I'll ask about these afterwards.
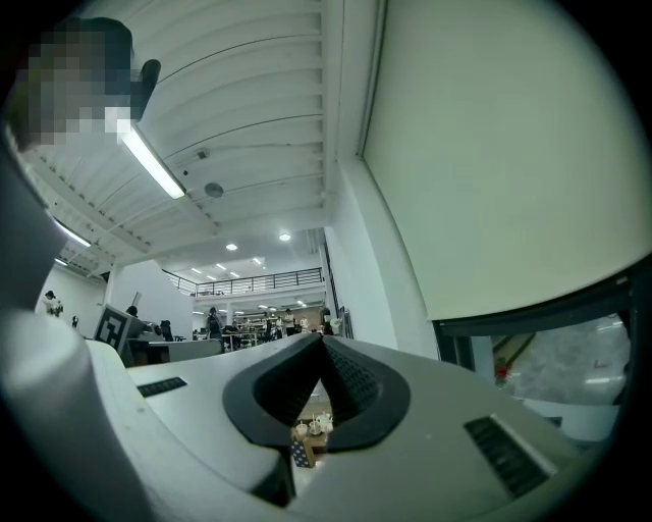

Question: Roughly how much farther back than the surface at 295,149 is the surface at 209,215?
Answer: ~0.58 m

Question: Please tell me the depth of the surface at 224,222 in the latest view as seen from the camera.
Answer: ~2.11 m

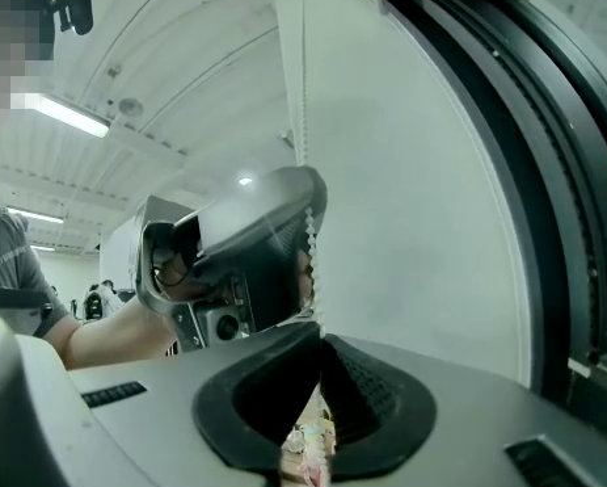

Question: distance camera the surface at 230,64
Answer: ~1.12 m

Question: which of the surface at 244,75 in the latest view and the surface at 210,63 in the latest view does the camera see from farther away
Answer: the surface at 244,75 in the latest view

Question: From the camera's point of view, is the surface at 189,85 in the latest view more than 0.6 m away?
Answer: yep

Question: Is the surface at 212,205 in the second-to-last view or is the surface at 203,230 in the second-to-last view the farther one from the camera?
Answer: the surface at 203,230 in the second-to-last view

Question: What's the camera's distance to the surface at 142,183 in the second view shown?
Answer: ~2.37 m

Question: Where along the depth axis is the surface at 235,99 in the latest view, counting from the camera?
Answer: ~1.46 m

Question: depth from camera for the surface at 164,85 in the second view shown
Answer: ~1.14 m

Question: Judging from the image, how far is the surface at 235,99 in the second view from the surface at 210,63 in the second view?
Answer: ~0.40 m

